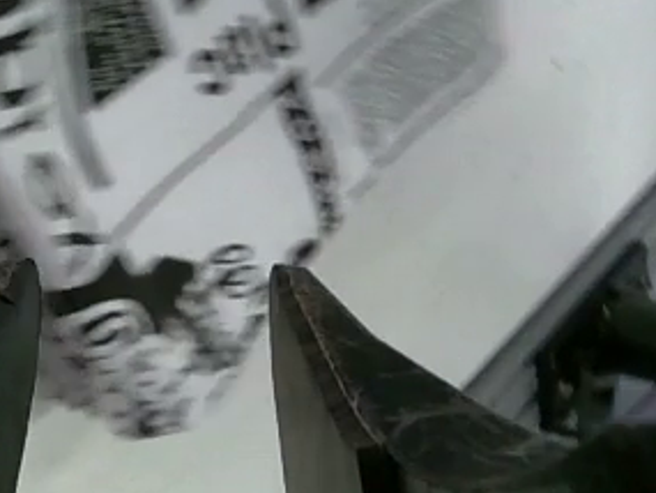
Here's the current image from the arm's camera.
Which is at less depth: the point at (10,431) or the point at (148,42)?
point at (10,431)
Which is nearest the camera out of the point at (252,185) and the point at (408,335)?
point at (252,185)
i need the depth for the point at (238,448)
Use cm.
39.7
Depth estimate for the point at (28,104), please. Use cm.
23.0
Can you tell how far the point at (118,102) is from the camera? Use cm.
25.9
